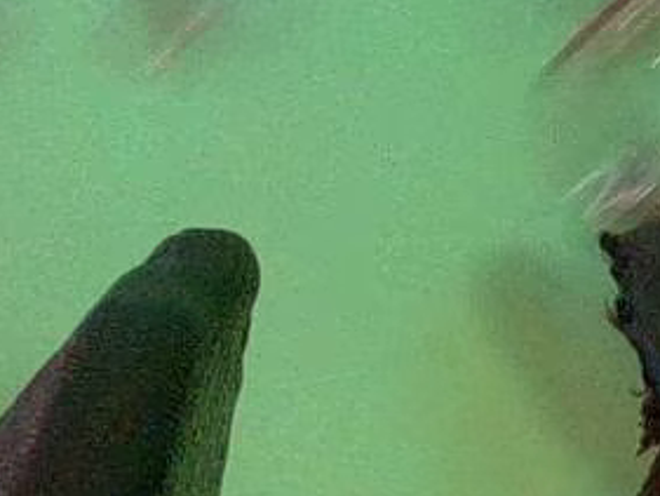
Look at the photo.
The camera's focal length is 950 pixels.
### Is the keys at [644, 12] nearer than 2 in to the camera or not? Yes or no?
No.

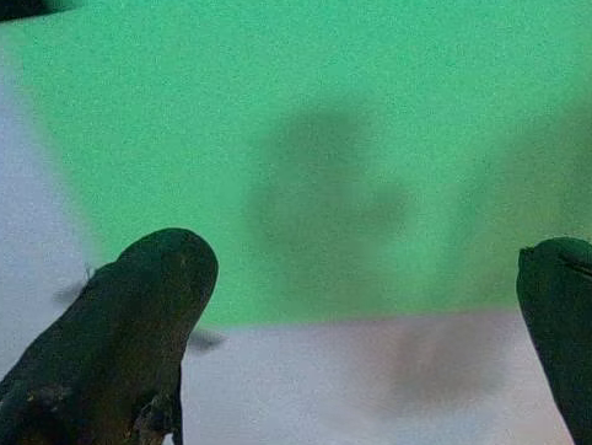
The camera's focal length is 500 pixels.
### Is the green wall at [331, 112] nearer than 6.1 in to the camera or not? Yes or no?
No.

